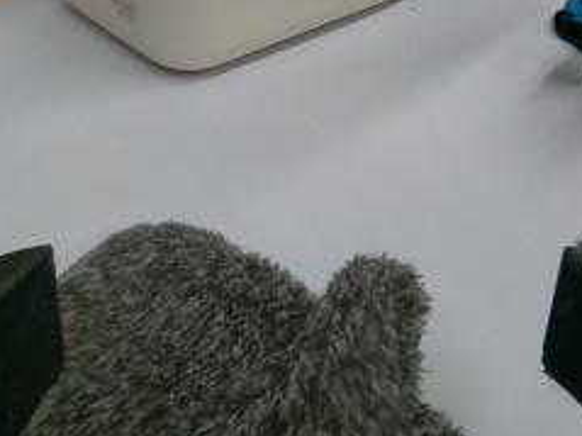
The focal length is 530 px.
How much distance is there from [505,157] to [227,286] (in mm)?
179

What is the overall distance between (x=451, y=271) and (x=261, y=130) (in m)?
0.123

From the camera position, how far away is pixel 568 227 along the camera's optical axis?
9.72 inches

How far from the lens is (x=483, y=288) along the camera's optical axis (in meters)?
0.217

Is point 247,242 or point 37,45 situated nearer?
point 247,242

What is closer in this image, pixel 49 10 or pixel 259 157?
pixel 259 157

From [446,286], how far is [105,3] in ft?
0.860

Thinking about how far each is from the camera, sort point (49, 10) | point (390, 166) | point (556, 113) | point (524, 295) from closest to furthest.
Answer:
point (524, 295), point (390, 166), point (556, 113), point (49, 10)

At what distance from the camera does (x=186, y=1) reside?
0.282 meters

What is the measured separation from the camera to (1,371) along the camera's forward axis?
0.070 metres

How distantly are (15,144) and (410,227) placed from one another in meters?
0.198

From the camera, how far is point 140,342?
154 millimetres

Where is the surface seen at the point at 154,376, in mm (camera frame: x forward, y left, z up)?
(143, 38, -44)

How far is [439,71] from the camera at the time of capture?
34.2 cm

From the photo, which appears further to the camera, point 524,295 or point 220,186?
point 220,186

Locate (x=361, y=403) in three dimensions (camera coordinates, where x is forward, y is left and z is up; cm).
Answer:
(11.3, -1.5, -3.9)

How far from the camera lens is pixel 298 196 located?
0.814 feet

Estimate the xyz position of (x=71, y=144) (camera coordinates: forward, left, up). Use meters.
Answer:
(0.263, 0.112, 0.037)

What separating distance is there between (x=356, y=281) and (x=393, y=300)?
1.1cm

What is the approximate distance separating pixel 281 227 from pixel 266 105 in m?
0.095

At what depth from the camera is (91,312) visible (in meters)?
0.164

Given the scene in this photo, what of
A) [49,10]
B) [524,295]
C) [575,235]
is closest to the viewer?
[524,295]

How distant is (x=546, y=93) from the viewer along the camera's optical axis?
0.332m
